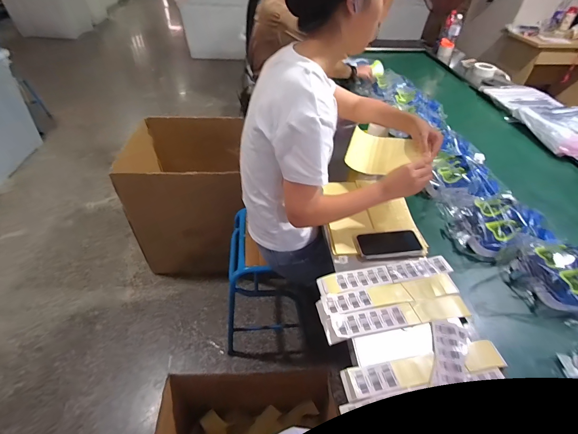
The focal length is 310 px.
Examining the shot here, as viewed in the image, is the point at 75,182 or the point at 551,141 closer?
the point at 551,141

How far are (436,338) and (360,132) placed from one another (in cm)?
53.1

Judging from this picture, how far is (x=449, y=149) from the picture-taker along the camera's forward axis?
109.4 cm

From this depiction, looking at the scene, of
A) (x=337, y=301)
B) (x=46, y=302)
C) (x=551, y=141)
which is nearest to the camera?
(x=337, y=301)

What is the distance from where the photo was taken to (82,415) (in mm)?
1099

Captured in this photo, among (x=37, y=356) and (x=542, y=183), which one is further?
(x=37, y=356)

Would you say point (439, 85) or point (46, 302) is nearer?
point (46, 302)

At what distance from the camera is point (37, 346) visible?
4.042 feet

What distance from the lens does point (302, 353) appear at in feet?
3.995

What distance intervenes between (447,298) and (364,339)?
0.725 ft

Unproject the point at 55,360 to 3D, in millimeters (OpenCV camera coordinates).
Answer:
(-907, 559, 1208)

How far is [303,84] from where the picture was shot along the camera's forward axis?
64.5 centimetres

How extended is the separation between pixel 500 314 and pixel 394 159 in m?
0.441

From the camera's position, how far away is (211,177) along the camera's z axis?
129.5cm

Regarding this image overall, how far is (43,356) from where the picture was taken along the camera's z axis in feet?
3.970

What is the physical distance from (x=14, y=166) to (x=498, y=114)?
2813 mm

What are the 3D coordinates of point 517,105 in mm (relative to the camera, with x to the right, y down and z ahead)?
(1018, -497, 1386)

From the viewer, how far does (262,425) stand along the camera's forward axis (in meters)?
1.003

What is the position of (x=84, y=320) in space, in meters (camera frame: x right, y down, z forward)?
(-0.868, 0.441, 1.320)

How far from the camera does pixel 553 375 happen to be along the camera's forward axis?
58.7 cm

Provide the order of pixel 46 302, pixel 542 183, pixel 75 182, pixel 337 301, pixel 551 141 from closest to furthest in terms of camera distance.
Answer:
pixel 337 301
pixel 542 183
pixel 551 141
pixel 46 302
pixel 75 182

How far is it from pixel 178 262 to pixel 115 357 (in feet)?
1.446

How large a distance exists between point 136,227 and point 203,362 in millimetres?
616
